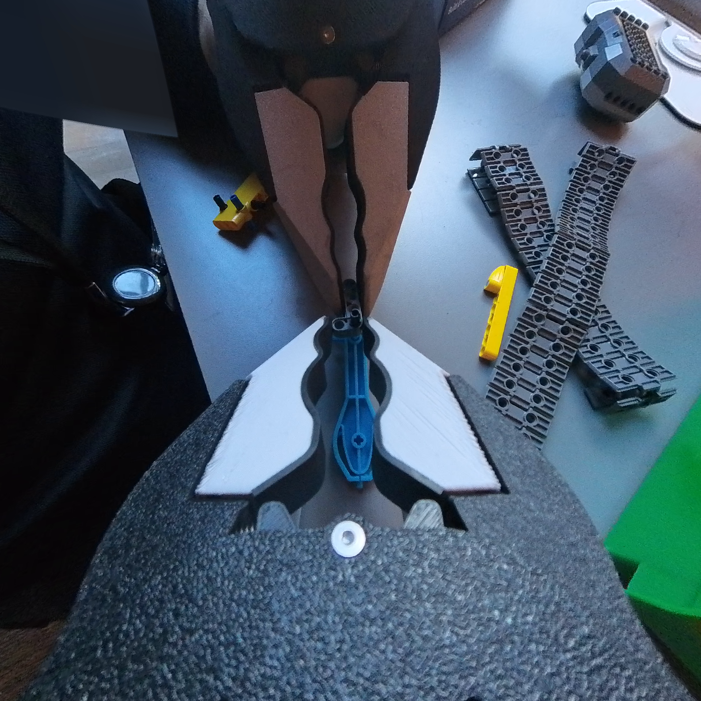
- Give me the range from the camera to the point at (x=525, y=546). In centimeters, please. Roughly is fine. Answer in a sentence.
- The point at (x=525, y=546) has a depth from the camera of 5 cm.
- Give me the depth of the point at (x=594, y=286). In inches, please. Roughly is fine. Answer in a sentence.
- The range from the camera to the point at (x=594, y=286) is 7 in.
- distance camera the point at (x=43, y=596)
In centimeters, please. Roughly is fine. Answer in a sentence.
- From the lens, the point at (x=43, y=596) is about 21 cm away.
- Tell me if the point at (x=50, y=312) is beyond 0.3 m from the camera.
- No.
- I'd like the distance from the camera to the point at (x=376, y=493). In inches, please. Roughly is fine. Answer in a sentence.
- Measured from the camera, the point at (x=376, y=493) is 6 in away.
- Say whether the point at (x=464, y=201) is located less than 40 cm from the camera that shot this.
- Yes.
